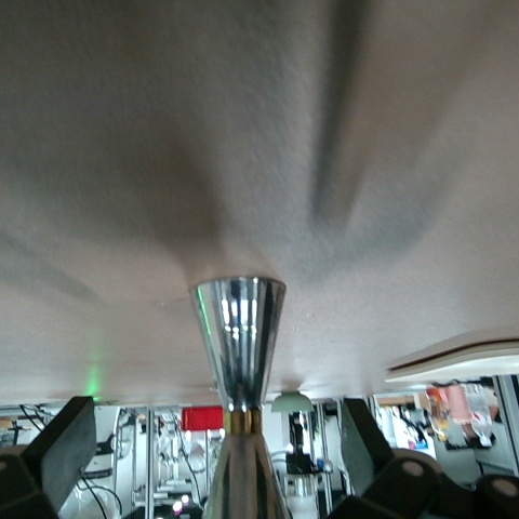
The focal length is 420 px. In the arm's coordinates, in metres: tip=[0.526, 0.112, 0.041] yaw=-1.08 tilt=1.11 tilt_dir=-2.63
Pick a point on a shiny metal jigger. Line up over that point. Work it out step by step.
Shiny metal jigger: pixel (239, 329)
Where the gripper would land: (218, 422)
Offset right in the image ≈ 0.011 m
Offset up in the image ≈ 0.012 m
Image right, in the arm's axes = (cos(yaw), sin(yaw)) = (cos(-1.08), sin(-1.08)) = (0.471, -0.882)
Image up, in the arm's axes = (-sin(yaw), cos(yaw)) = (0.882, 0.471)
Move = offset right · image right + offset up · image up = 0.011 · (0.471, -0.882) + 0.012 · (0.882, 0.471) = (0.016, -0.004) m
Target = tip + move = (0.526, 0.112) + (0.016, -0.004) = (0.542, 0.108) m
Length of the move = √(0.016² + (-0.004)²) = 0.016 m
Lined up before the move (within 0.02 m)? 0.016 < 0.02, so yes
